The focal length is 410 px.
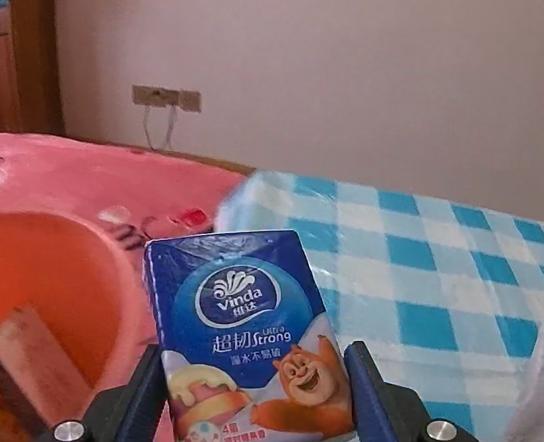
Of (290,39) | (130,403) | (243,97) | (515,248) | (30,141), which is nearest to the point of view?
(130,403)

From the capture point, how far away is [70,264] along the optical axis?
8.87 inches

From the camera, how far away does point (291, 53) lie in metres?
1.471

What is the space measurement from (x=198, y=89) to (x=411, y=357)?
157.1cm

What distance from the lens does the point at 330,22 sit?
136.6 centimetres

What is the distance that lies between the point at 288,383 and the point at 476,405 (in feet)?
0.839

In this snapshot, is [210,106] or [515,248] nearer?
[515,248]

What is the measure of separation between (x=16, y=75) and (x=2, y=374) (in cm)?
184.4

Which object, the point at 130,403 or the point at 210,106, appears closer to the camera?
the point at 130,403

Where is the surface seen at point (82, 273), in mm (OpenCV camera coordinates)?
(-112, 30, 221)

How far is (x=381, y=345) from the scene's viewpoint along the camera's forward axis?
320mm

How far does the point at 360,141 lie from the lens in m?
1.580

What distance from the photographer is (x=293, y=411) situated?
9.8cm

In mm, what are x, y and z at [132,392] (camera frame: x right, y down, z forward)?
(-34, 42, 89)

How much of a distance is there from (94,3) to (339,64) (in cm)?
114.4

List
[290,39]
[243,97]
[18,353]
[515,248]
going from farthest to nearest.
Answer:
[243,97]
[290,39]
[515,248]
[18,353]

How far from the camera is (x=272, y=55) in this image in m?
1.497

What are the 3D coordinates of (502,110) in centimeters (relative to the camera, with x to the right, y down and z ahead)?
(87.4, -43.4, 132.6)

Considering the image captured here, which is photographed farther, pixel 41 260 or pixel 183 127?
pixel 183 127

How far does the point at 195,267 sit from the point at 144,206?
572mm

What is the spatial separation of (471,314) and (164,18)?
1.635m

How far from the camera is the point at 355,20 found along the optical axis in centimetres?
133.4

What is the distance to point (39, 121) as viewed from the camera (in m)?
1.770
